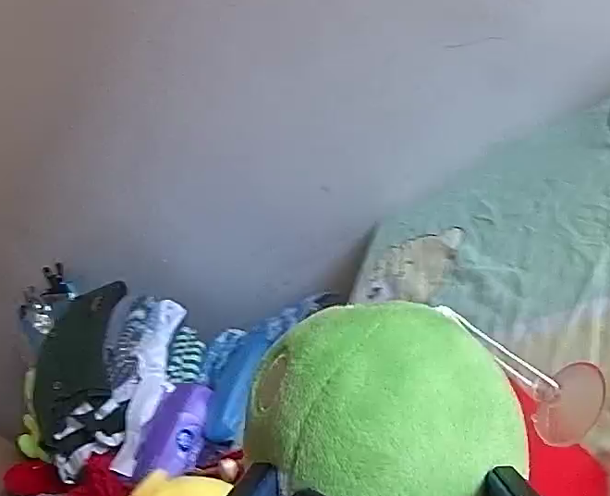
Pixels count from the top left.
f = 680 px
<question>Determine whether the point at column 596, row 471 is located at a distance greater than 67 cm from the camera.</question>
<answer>no</answer>
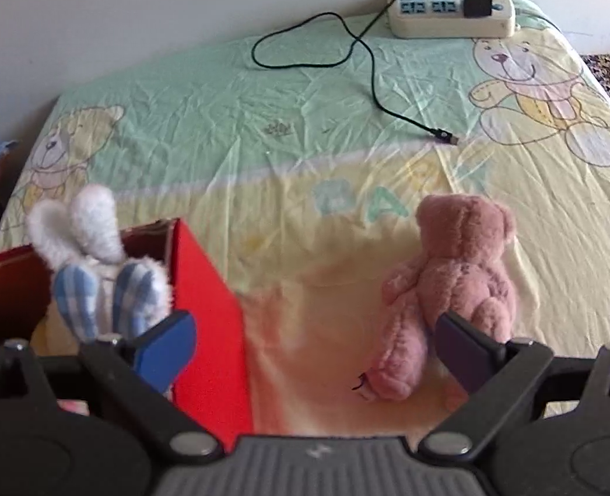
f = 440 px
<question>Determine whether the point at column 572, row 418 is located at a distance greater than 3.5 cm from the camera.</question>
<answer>yes</answer>
